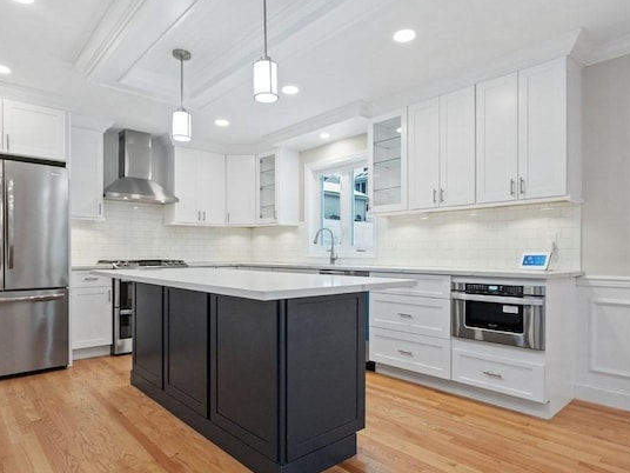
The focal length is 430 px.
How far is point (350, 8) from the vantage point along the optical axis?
252 centimetres

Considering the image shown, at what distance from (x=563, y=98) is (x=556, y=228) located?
96 centimetres

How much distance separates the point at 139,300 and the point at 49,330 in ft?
4.17

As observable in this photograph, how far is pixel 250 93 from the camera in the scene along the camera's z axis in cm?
393

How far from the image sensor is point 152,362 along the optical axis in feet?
10.2

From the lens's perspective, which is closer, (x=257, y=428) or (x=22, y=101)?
(x=257, y=428)

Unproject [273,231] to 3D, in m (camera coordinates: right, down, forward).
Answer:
(-0.58, -0.07, 5.96)

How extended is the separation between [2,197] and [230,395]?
291 centimetres

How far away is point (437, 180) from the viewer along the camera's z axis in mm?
3686

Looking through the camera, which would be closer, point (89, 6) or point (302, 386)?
point (302, 386)

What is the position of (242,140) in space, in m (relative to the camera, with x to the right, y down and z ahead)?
(-0.94, -1.24, 5.61)

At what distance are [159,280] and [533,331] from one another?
2376 mm

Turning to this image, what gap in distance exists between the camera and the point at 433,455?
222 cm

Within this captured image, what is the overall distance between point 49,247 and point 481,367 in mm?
3811

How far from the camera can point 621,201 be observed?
2997 mm

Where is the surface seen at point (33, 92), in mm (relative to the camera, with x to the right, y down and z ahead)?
(-2511, -1283, 3863)

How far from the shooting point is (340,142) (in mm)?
5079

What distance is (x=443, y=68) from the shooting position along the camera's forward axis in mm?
3391

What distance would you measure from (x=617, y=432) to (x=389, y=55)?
9.41ft

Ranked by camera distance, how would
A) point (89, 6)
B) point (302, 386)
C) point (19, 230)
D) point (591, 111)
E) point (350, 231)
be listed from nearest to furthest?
point (302, 386)
point (89, 6)
point (591, 111)
point (19, 230)
point (350, 231)

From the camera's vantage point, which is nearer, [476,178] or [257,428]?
[257,428]

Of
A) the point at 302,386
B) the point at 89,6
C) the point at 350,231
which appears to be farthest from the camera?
the point at 350,231

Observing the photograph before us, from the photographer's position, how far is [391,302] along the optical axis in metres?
3.63
